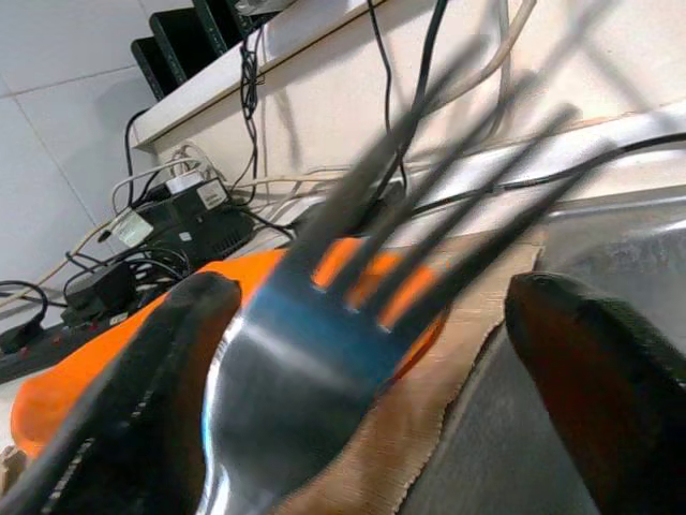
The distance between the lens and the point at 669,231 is 255 millimeters.
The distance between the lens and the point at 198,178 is 609 millimeters.
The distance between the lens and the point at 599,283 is 264 millimeters.
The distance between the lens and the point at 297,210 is 582 millimeters.
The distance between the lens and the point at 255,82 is 450 millimeters.
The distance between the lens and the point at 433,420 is 177 millimeters.
